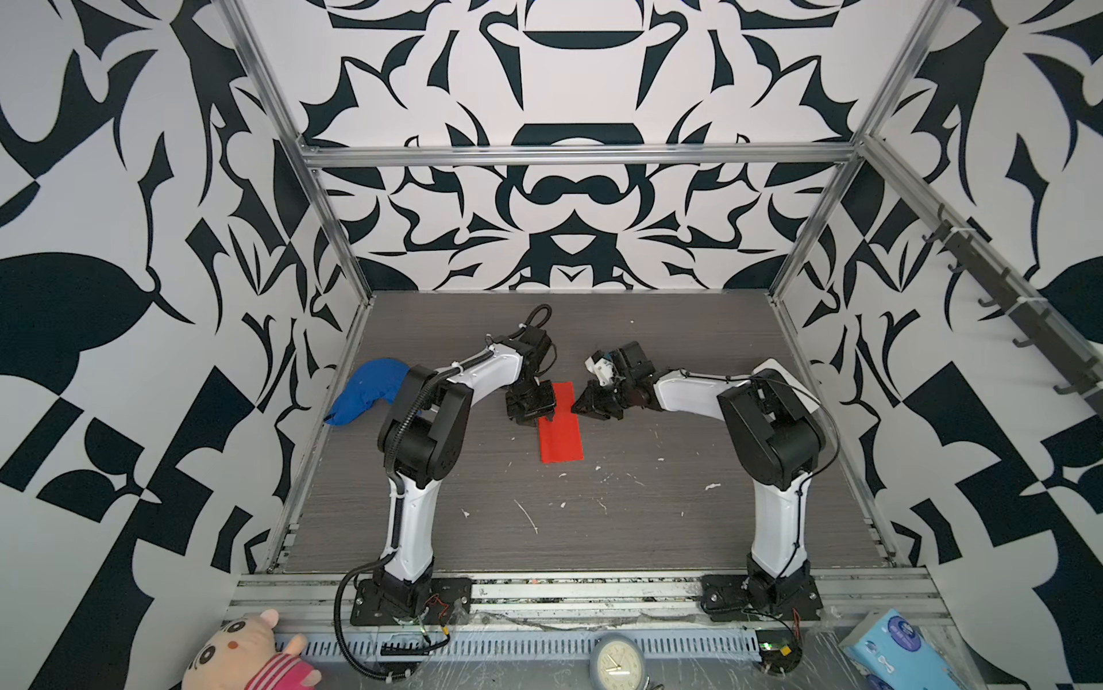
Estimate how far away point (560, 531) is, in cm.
83.8
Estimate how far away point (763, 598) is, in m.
0.662
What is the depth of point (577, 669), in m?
0.695
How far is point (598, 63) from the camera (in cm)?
83.4
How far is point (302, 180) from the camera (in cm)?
98.0
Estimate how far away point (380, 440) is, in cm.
56.3
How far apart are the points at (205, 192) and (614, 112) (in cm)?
75.7
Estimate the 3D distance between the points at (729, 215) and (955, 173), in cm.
44.2
